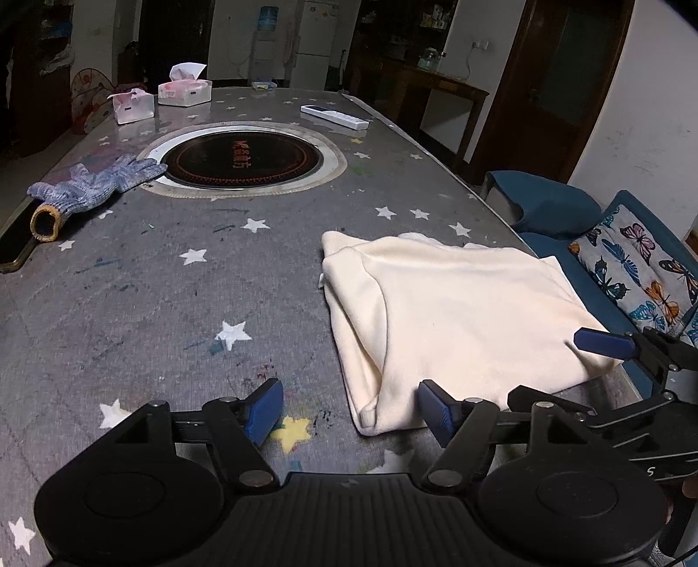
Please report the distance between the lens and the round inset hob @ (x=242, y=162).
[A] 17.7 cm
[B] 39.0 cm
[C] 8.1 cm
B
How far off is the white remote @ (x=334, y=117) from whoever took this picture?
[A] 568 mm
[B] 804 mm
A
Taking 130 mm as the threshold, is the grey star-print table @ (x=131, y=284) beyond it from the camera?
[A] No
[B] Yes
B
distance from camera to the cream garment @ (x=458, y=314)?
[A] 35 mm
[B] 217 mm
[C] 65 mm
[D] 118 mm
B
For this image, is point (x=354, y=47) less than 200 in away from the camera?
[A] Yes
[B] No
A
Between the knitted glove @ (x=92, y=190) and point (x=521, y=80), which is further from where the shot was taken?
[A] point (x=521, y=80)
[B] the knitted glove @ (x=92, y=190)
A
